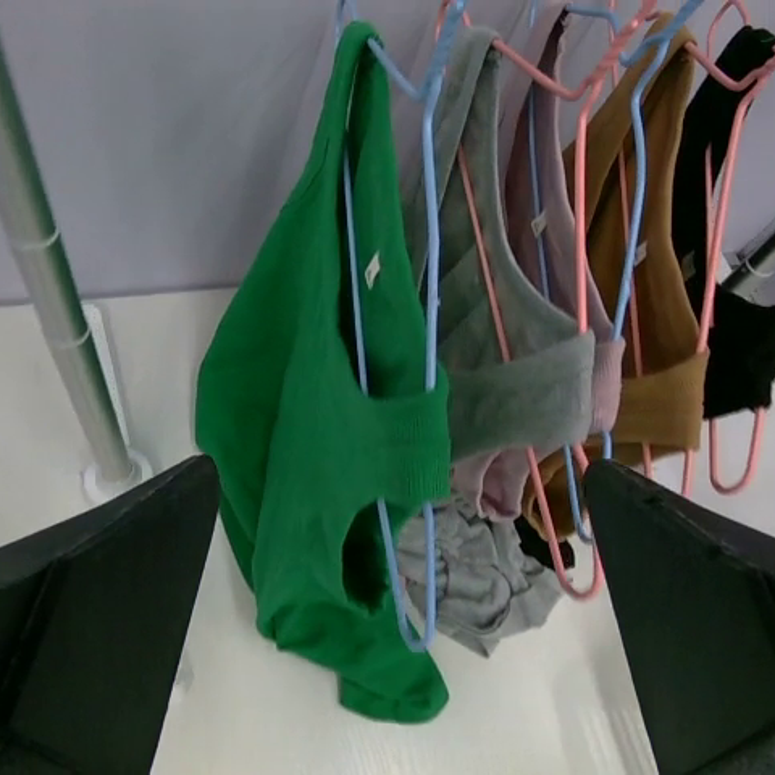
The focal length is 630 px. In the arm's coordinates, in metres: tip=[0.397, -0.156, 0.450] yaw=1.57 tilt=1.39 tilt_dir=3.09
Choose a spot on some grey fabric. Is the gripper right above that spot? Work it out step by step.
Grey fabric: pixel (528, 402)
Spot straight below the gripper: (280, 671)
Error right in the image ≈ 0.091 m
Error up in the image ≈ 0.096 m
Image right, in the arm's axes = (cos(yaw), sin(yaw)) = (cos(1.57), sin(1.57)) = (0.001, 1.000)
Image up, in the arm's axes = (-sin(yaw), cos(yaw)) = (-1.000, 0.001)
Move = error right · image right + error up · image up = 0.091 · (0.001, 1.000) + 0.096 · (-1.000, 0.001) = (-0.096, 0.091) m
Goal = tip + move = (0.397, -0.156) + (-0.096, 0.091) = (0.301, -0.065) m
Length of the move = √((-0.096)² + 0.091²) = 0.132 m
Lined up (within 0.02 m)? 0.132 ≥ 0.02, so no
